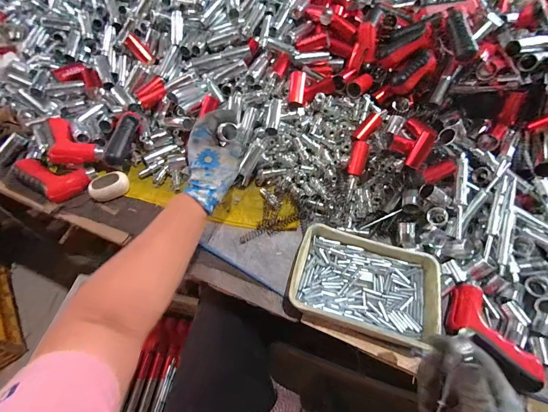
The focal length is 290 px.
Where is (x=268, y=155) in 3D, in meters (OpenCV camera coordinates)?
(-0.011, -0.095, 0.549)

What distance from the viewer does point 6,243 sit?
1.035m

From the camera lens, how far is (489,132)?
52.6 centimetres

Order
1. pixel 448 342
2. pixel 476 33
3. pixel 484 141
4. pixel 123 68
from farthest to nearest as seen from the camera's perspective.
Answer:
pixel 123 68 > pixel 476 33 > pixel 484 141 > pixel 448 342

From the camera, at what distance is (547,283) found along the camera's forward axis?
1.407 ft

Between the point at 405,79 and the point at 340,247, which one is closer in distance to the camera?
the point at 340,247

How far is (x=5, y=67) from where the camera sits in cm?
61.0

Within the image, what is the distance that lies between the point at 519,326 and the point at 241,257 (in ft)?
1.341

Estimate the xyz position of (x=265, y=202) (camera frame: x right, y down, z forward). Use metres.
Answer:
(-0.016, -0.007, 0.522)

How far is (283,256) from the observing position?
0.477 metres

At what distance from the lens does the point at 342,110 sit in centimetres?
57.3

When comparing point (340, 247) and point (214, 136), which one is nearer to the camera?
point (214, 136)

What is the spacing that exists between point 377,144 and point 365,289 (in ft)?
0.877

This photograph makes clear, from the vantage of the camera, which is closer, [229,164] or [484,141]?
[229,164]

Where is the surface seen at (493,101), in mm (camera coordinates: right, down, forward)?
(417, -199, 557)

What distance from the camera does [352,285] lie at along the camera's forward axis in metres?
0.447

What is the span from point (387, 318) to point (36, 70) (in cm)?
81.2

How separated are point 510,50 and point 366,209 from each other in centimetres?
38.8

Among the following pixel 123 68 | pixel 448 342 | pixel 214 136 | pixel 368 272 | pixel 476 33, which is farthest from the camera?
pixel 123 68

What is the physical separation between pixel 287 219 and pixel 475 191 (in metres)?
0.314

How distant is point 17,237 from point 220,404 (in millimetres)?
1062

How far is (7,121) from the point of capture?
54.3cm

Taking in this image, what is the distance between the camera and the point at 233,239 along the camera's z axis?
489 mm
